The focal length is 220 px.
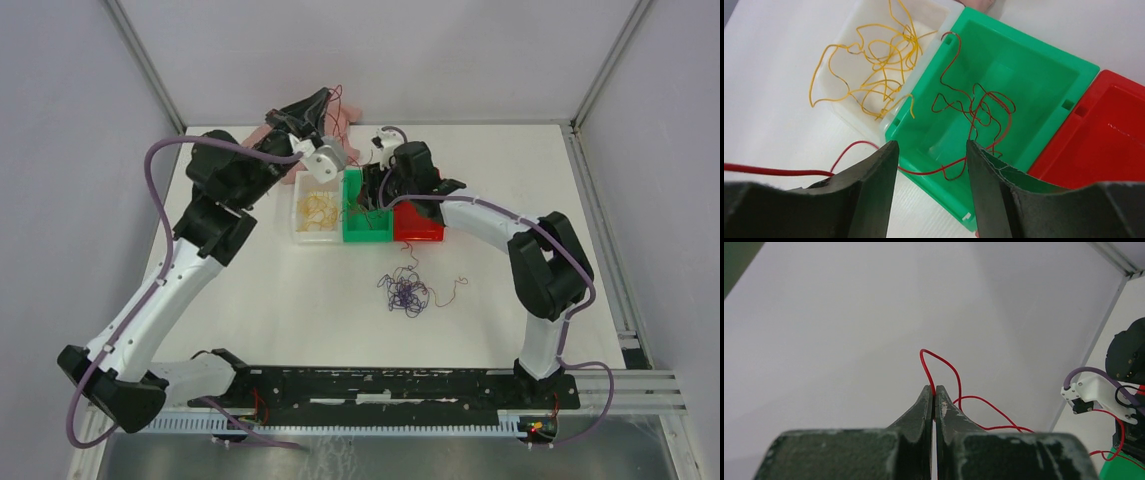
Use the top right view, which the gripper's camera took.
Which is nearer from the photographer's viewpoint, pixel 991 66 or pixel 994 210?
pixel 994 210

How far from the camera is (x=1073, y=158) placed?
0.22m

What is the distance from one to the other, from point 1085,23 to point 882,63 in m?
0.25

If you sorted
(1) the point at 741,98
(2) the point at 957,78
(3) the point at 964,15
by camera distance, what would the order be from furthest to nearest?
1. (1) the point at 741,98
2. (2) the point at 957,78
3. (3) the point at 964,15

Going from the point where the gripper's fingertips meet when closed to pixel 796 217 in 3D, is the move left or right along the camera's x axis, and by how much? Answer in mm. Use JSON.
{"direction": "left", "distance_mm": 28}

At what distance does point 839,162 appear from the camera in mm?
319

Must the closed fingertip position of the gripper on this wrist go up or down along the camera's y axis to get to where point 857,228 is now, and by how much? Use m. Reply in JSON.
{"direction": "down", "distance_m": 0.020}

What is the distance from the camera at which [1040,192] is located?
61 mm

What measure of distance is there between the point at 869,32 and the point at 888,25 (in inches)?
1.21

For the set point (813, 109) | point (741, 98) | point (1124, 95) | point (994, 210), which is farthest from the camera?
point (741, 98)

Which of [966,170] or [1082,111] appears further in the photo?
[966,170]

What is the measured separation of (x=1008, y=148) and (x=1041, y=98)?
0.06 m

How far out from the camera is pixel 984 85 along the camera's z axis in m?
0.25

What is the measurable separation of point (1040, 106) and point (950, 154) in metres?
0.11

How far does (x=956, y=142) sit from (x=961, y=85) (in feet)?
0.22

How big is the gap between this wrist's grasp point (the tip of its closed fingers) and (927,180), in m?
0.09

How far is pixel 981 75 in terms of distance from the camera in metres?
0.25

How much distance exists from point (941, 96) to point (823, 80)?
0.454 feet

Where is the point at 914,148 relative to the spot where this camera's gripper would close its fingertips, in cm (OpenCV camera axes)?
(-2.1, 1.8, 10.9)

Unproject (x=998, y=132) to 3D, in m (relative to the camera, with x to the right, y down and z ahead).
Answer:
(0.074, 0.015, 0.243)

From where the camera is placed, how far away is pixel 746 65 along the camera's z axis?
0.41 metres

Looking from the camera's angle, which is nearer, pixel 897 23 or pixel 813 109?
pixel 897 23

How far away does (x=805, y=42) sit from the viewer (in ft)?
1.20

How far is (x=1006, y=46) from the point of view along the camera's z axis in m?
0.19

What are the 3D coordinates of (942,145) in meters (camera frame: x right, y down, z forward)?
(0.011, 0.032, 0.265)

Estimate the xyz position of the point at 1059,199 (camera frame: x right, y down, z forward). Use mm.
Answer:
(26, 16, 43)

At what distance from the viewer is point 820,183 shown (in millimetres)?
77
